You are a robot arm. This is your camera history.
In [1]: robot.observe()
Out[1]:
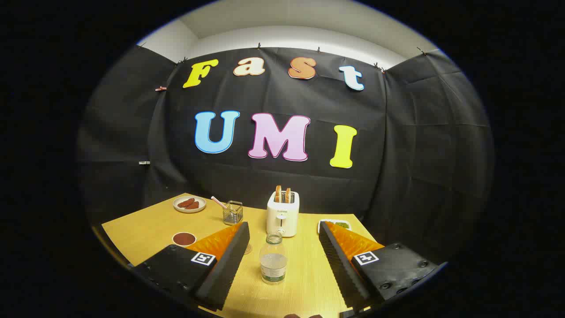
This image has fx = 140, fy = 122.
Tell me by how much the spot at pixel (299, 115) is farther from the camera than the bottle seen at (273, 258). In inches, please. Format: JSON {"value_in": 22.7}
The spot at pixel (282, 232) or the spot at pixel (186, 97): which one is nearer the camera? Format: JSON {"value": "spot at pixel (282, 232)"}
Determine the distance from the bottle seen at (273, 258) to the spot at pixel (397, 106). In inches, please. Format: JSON {"value_in": 45.2}
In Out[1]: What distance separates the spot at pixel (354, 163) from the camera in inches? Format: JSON {"value_in": 32.3}
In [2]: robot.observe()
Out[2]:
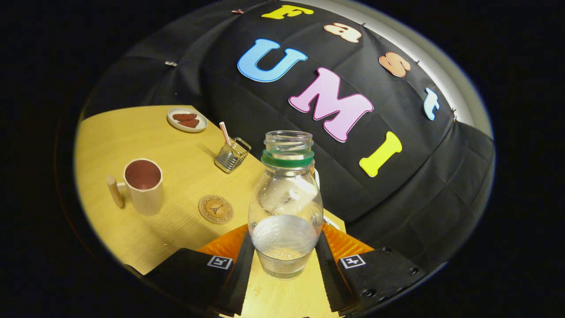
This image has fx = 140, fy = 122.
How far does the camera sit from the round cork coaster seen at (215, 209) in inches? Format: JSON {"value_in": 11.7}
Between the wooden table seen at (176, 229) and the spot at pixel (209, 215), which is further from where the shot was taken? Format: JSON {"value": "spot at pixel (209, 215)"}
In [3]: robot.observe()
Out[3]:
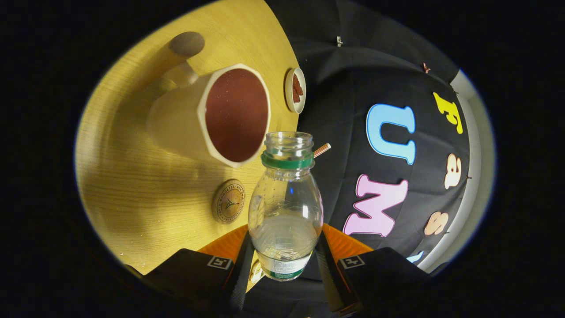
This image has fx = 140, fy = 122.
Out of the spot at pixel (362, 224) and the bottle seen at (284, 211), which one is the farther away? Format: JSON {"value": "spot at pixel (362, 224)"}
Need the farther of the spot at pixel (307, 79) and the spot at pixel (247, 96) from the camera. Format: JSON {"value": "spot at pixel (307, 79)"}
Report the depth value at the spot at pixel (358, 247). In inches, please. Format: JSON {"value_in": 3.2}
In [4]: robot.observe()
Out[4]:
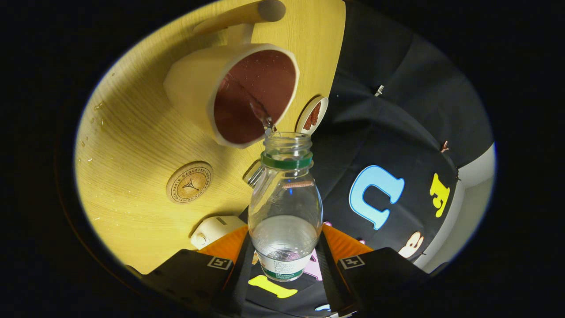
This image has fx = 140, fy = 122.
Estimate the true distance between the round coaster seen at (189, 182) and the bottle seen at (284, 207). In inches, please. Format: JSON {"value_in": 7.4}
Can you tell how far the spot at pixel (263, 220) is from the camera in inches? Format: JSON {"value_in": 3.5}
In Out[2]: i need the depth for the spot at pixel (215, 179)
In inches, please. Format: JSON {"value_in": 15.7}
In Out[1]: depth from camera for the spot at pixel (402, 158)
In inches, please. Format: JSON {"value_in": 27.9}
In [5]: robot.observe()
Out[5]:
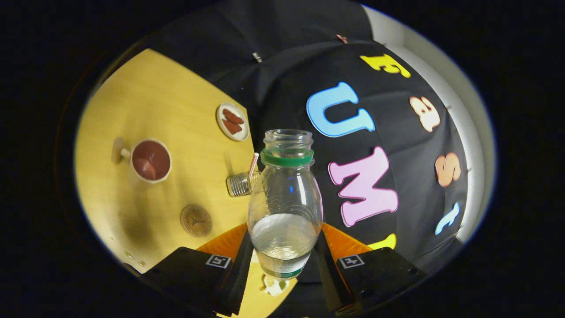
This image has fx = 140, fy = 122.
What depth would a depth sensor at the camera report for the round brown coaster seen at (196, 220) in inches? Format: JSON {"value_in": 10.8}
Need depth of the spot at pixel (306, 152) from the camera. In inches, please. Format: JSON {"value_in": 3.5}
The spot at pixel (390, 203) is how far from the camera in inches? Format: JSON {"value_in": 20.2}
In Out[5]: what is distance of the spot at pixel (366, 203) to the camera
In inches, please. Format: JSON {"value_in": 21.6}
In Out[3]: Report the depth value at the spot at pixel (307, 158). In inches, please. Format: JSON {"value_in": 3.6}
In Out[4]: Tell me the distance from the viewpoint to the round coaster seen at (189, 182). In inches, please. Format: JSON {"value_in": 7.7}
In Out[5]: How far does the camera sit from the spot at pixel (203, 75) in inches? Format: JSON {"value_in": 26.2}
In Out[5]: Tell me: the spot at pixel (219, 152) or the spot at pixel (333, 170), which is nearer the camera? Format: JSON {"value": "spot at pixel (219, 152)"}
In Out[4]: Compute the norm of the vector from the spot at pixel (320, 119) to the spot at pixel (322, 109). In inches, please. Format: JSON {"value_in": 2.7}
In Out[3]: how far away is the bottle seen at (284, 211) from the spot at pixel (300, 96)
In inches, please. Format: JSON {"value_in": 22.4}
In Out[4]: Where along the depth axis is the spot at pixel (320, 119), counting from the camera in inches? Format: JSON {"value_in": 23.2}
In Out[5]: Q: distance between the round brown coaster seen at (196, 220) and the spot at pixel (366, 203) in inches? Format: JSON {"value_in": 25.0}
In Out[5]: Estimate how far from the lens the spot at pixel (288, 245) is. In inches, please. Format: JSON {"value_in": 3.6}
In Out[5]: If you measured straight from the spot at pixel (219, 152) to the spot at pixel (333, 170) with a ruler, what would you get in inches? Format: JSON {"value_in": 18.5}
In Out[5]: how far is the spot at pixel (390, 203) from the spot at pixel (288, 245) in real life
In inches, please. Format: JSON {"value_in": 25.5}
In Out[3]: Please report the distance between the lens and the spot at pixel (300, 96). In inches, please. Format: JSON {"value_in": 20.8}
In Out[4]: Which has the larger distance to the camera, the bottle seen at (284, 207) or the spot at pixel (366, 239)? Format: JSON {"value": "spot at pixel (366, 239)"}
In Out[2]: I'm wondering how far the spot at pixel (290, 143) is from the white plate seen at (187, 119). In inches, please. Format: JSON {"value_in": 26.0}
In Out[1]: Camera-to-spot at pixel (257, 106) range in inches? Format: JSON {"value_in": 31.0}
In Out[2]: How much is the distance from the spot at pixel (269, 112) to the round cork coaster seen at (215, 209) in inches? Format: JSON {"value_in": 20.3}
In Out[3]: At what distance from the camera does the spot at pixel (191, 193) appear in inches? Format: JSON {"value_in": 6.1}
